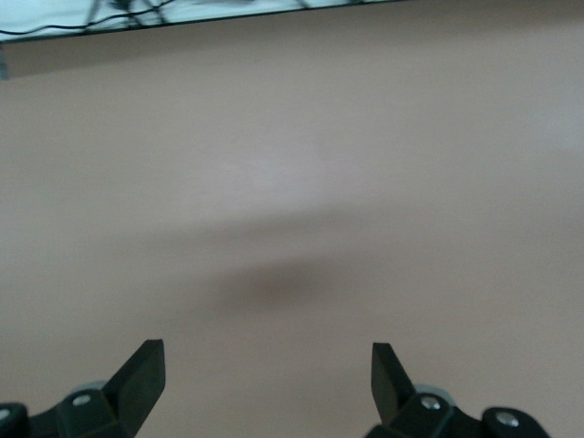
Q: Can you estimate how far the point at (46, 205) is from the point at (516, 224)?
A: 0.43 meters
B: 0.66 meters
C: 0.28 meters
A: B
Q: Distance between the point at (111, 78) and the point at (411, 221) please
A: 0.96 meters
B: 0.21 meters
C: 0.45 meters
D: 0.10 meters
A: C
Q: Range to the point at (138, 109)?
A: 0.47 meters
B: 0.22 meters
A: A
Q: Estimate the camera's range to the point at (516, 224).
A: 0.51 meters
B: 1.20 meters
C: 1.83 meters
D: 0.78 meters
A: A
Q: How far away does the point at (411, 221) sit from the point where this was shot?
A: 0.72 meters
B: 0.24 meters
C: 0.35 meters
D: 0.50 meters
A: D
